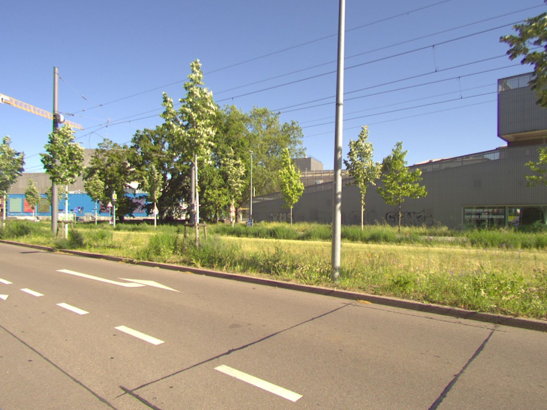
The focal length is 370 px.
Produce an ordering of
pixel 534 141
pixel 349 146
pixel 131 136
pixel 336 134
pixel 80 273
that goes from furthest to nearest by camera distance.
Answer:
pixel 131 136 → pixel 534 141 → pixel 349 146 → pixel 80 273 → pixel 336 134

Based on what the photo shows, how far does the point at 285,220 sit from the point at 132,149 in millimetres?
30574

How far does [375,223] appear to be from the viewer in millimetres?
40719

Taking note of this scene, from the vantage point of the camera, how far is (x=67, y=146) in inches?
710

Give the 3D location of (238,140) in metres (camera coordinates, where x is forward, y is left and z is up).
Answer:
(52.97, 5.03, 8.87)

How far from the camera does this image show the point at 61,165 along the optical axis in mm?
17745

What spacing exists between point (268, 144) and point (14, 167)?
45.1m

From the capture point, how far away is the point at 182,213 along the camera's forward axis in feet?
239

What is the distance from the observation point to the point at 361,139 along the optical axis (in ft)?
66.7

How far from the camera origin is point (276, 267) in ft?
27.4

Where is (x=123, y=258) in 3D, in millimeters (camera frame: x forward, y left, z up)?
(11285, 4567, -1593)

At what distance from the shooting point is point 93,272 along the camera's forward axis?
372 inches

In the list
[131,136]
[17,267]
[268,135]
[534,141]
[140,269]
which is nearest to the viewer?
[140,269]

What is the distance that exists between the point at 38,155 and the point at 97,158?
50.1 meters

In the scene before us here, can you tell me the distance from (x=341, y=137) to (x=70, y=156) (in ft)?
52.3

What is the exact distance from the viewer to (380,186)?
133 feet

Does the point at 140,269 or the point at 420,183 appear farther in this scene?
the point at 420,183

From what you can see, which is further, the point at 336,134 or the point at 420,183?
the point at 420,183

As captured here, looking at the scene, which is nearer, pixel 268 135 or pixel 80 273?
pixel 80 273

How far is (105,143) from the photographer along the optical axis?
61722 mm

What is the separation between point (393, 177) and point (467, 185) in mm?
6902

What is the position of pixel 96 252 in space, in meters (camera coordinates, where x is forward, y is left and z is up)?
(13.12, 6.23, -1.64)

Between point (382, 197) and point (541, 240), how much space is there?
2665cm
